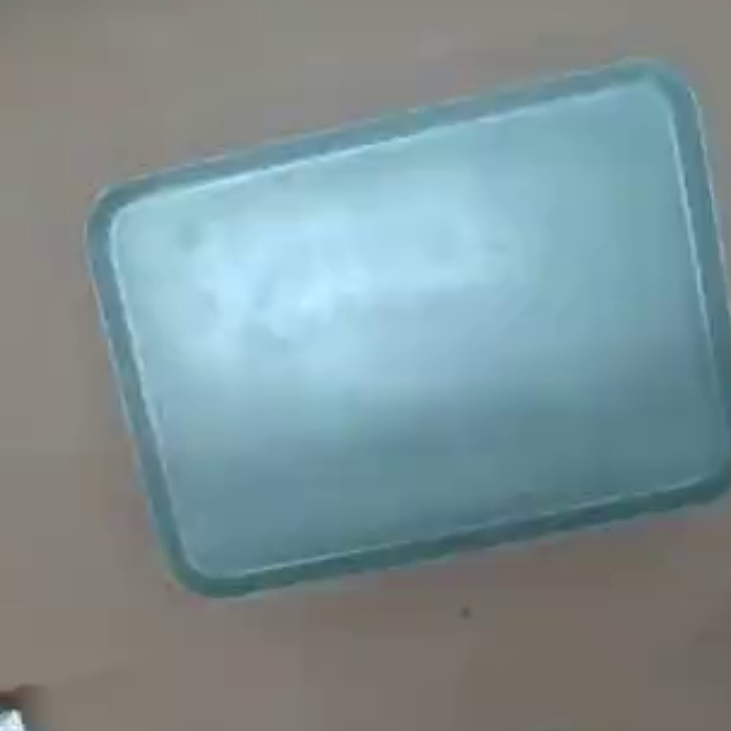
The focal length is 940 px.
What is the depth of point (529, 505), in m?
0.55
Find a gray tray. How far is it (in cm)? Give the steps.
Position in the image: (418, 334)
Endpoints: (125, 406), (722, 268)
Span in the image = √((722 - 125)² + (406 - 268)²) = 613 px
Actual span ≈ 35.3 cm
Distance = focal length · actual span / span in the image = 940 · 35.3 / 613 = 54.1 cm
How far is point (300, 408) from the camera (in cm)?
55.1
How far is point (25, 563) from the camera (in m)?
0.58
